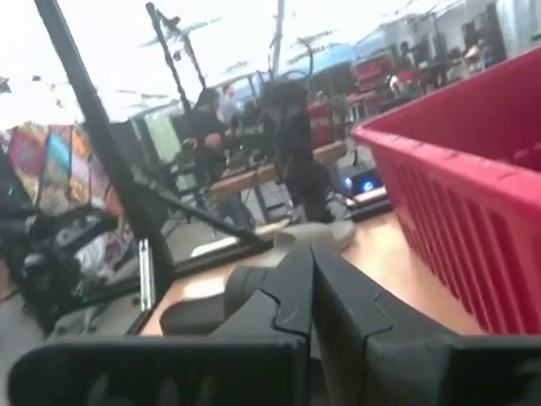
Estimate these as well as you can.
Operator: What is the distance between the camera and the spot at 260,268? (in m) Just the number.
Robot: 0.539
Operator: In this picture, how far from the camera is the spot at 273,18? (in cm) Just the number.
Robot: 401.5
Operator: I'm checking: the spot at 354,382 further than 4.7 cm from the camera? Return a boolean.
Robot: True
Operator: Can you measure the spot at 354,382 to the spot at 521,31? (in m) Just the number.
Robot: 5.244
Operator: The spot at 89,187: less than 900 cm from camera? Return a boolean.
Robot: True
